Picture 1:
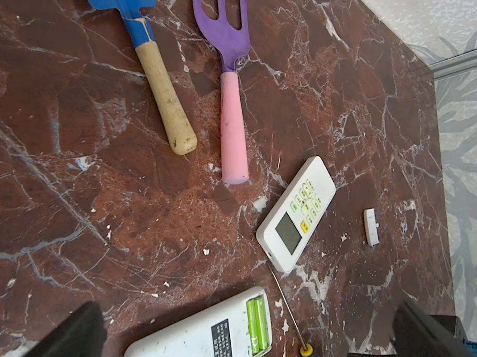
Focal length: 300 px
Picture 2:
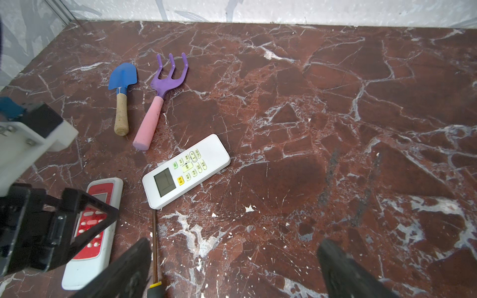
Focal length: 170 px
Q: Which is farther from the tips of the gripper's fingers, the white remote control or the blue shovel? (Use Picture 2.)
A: the blue shovel
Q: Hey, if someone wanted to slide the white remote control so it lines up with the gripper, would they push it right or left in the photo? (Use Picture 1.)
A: left
